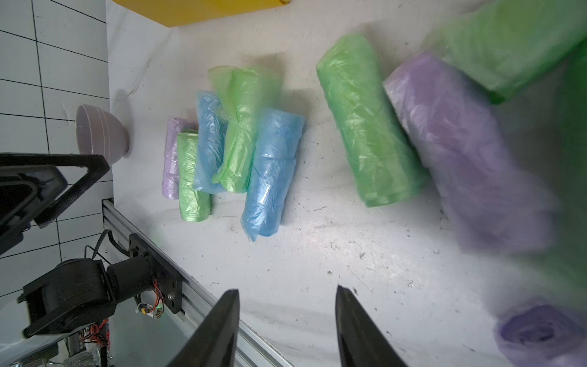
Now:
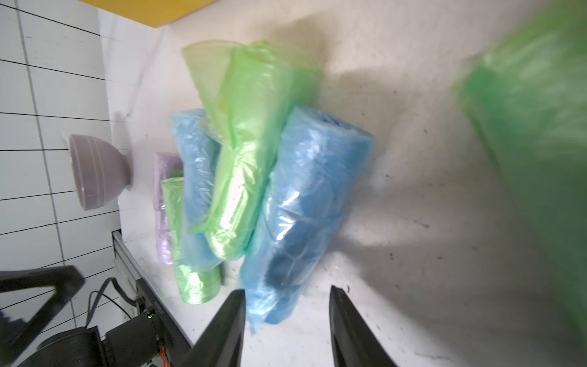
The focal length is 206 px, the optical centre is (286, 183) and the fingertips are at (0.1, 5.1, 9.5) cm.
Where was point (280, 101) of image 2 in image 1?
[262, 97]
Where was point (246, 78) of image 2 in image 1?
[243, 83]
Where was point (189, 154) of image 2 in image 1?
[206, 120]
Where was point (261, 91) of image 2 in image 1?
[252, 91]
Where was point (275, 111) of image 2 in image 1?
[259, 102]
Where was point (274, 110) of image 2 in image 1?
[259, 101]
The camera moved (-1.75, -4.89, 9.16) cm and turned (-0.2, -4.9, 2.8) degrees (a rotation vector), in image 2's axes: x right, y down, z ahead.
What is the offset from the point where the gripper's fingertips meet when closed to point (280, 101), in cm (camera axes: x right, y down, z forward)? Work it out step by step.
In image 1: (262, 97)
Lens distortion: small, but non-square pixels can throw off triangulation
Depth by eye ~ 8.9 cm
Right of the camera ~ -0.2 cm
Down from the camera ~ -3.3 cm
From the fingertips = (right, down, depth) - fingertips = (-0.2, -3.3, 8.9) - (0.1, 5.1, 9.5) = (-0.3, -8.4, -0.6) cm
If I closed now, would that point be between the fingertips? no
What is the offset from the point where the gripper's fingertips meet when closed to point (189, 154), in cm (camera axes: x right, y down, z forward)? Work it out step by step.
In image 1: (206, 120)
Lens distortion: small, but non-square pixels can throw off triangulation
Depth by eye ~ 14.1 cm
Right of the camera = (x - centre x) * depth / focal length = (189 - 286) * 14.1 / 206 = -6.6 cm
Down from the camera = (y - centre y) * depth / focal length = (154 - 183) * 14.1 / 206 = -2.0 cm
From the fingertips = (right, down, depth) - fingertips = (-6.6, -2.0, 14.1) - (0.1, 5.1, 9.5) = (-6.7, -7.1, 4.6) cm
If I closed now, would that point be between the fingertips? no
